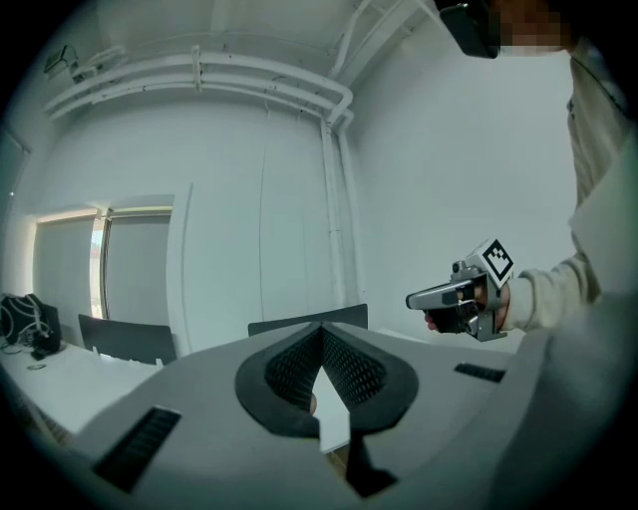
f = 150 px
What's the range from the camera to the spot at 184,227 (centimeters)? It's 72.0 cm away.
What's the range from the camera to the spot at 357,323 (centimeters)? It's 102.9 cm away.
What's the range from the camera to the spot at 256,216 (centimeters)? It's 93.3 cm away.
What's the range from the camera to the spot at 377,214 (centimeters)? It's 116.2 cm away.
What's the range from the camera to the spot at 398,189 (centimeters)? It's 101.3 cm away.
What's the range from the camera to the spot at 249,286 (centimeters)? It's 85.8 cm away.
